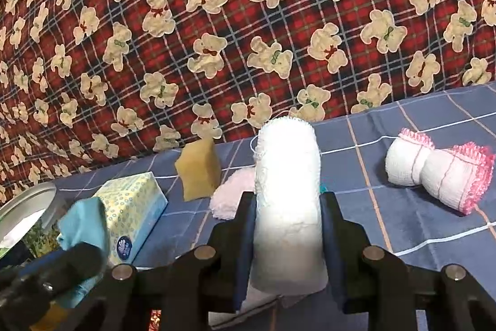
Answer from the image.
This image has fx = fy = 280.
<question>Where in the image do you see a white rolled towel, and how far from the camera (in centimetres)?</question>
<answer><287, 201>, 10.6 cm</answer>
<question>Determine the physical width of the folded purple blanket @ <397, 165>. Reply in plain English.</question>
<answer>I don't see a folded purple blanket.</answer>
